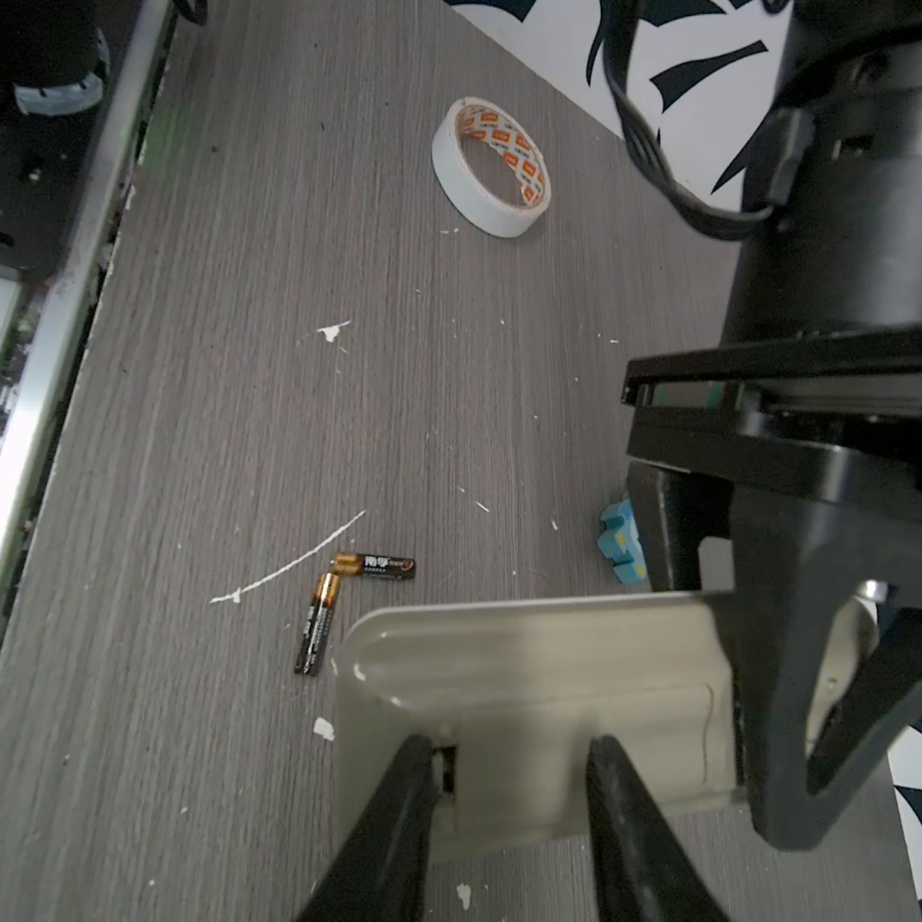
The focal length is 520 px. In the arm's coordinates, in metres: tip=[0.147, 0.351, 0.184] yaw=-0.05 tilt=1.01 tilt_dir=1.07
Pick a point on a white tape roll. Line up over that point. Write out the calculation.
White tape roll: at (474, 120)
Spot straight below the gripper: (496, 759)
Error right in the image ≈ 0.070 m, after correcting for the viewing angle (in raw pixels, the point is left of the landing spot)
Error up in the image ≈ 0.390 m
Image right, in the arm's axes = (cos(yaw), sin(yaw)) = (cos(-0.05), sin(-0.05)) = (0.999, -0.050)
Image up, in the arm's axes = (-sin(yaw), cos(yaw)) = (0.050, 0.999)
Move = error right · image right + error up · image up = 0.070 · (0.999, -0.050) + 0.390 · (0.050, 0.999) = (0.089, 0.386) m
New position = tip + move = (0.147, 0.351) + (0.089, 0.386) = (0.236, 0.737) m
Length of the move = √(0.089² + 0.386²) = 0.396 m
Lined up already (within 0.02 m)? 0.396 ≥ 0.02, so no
